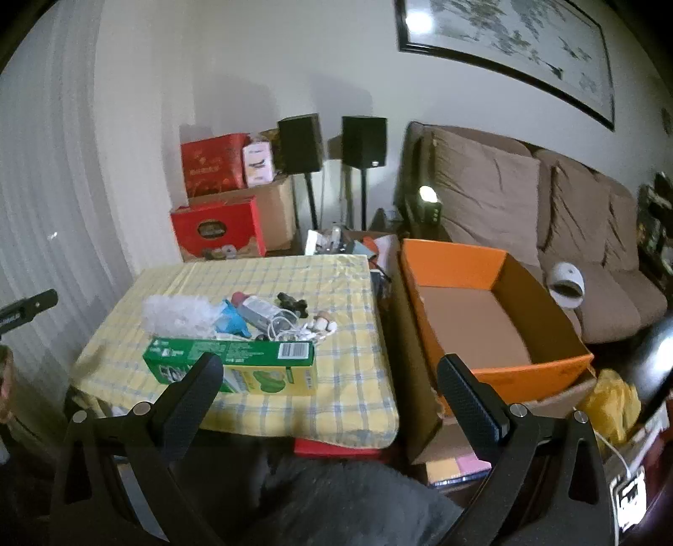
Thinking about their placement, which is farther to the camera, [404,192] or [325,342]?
[404,192]

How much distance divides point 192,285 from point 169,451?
0.517 meters

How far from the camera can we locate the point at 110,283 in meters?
0.527

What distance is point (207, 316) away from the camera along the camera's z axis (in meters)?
0.332

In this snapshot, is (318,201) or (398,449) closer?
(398,449)

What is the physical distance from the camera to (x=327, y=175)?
1.195 meters

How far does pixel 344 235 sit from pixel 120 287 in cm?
76.0

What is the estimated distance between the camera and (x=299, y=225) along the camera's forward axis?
125.7cm

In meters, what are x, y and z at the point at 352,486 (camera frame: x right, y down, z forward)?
(0.024, 0.229, 0.214)

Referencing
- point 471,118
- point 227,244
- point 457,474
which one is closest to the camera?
point 457,474

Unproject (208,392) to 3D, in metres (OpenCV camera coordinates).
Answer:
(-0.048, 0.045, 0.086)

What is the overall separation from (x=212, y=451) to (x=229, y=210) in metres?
0.720

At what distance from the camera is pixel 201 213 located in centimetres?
77.9

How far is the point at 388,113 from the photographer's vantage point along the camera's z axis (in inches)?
39.60

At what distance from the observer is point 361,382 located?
305 mm

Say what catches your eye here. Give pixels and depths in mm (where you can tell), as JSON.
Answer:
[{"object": "brown sofa", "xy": [547, 219], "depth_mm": 902}, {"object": "green box", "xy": [236, 365], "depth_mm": 264}, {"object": "yellow bag", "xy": [614, 398]}, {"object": "orange cardboard box", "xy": [483, 311], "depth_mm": 417}, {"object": "yellow checked cloth", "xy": [236, 276], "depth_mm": 524}]

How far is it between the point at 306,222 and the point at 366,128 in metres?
0.550

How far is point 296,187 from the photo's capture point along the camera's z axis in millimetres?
1159
